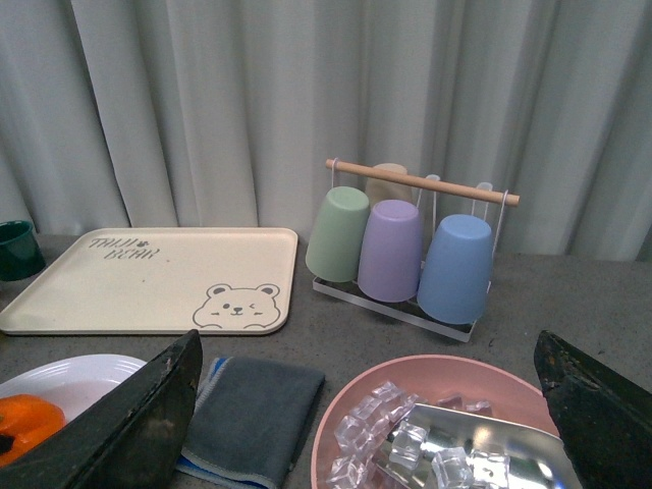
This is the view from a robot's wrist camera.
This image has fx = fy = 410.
forward distance from the fingertips along the gripper's pointing direction to the pink bowl at x=433, y=377 = 172 mm.
required lateral move for the pink bowl at x=433, y=377 = Right.
